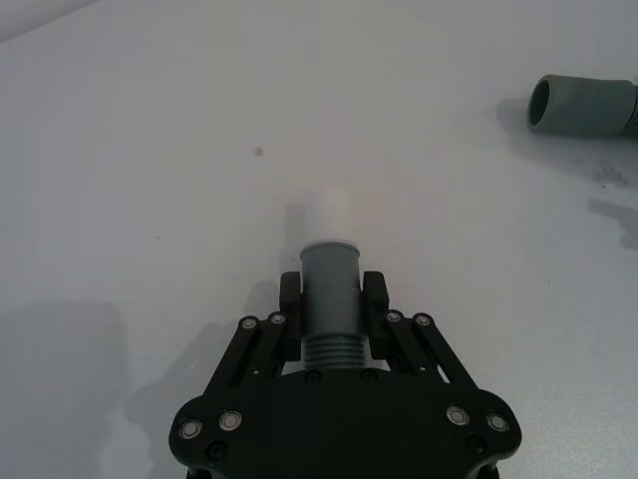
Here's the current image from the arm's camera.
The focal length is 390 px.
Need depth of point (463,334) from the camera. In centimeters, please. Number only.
17.3
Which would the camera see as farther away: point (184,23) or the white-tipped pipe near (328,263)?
point (184,23)
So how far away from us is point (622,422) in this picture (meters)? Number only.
0.159
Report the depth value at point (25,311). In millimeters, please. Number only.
165
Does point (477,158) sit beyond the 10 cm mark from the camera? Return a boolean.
True
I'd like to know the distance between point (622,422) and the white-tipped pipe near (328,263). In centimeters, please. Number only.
13.6
